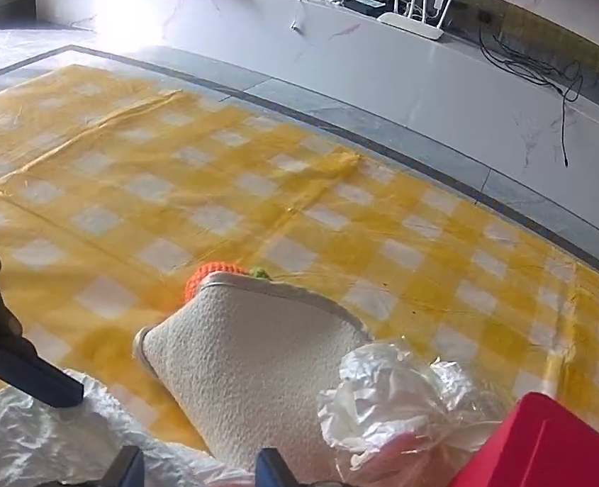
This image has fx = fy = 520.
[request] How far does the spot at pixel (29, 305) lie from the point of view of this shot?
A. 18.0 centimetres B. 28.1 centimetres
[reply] B
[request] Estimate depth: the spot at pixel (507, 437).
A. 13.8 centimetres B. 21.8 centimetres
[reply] A
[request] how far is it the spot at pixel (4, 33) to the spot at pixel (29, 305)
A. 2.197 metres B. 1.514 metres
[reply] A
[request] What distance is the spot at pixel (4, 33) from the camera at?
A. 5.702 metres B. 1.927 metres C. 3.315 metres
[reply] B
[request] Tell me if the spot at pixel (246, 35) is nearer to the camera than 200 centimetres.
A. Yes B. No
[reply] A
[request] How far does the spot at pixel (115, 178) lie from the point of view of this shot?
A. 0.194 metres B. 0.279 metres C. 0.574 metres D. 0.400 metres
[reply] D
